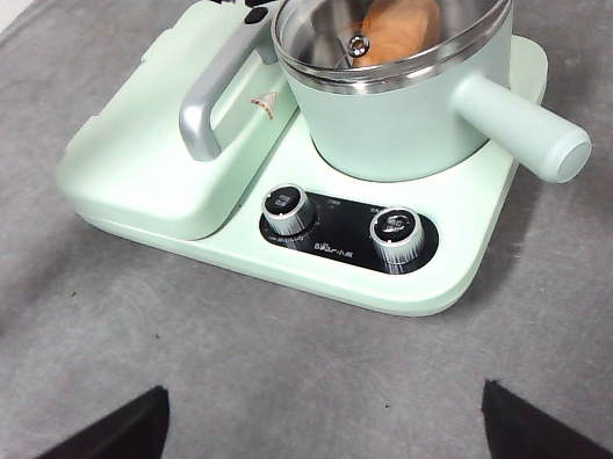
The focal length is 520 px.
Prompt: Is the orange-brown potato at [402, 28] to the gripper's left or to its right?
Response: right

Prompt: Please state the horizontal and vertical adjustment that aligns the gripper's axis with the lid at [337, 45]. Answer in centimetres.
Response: right: 1 cm, then up: 9 cm

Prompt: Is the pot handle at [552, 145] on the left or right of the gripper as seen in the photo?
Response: right

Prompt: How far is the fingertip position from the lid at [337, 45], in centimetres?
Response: about 30 cm

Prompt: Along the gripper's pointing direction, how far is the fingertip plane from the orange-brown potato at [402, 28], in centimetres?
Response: about 27 cm

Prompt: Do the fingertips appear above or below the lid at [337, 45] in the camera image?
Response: below

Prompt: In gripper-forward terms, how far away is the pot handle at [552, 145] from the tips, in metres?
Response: about 0.18 m

